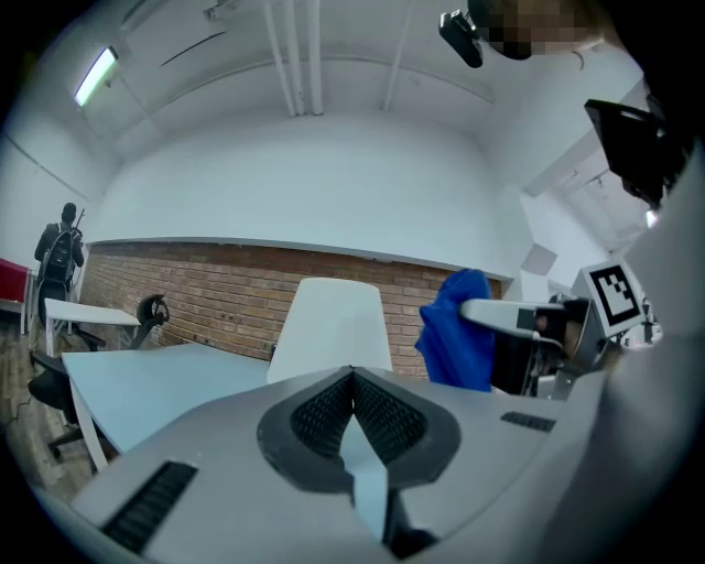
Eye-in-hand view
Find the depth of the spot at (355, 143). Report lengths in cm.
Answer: 110.0 cm
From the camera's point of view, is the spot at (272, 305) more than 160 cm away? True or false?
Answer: false
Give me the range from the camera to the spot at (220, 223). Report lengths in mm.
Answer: 887 mm
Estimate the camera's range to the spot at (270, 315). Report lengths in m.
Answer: 0.927 m
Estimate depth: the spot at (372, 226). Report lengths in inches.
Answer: 37.0 in
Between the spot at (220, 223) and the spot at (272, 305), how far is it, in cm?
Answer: 65.2 cm
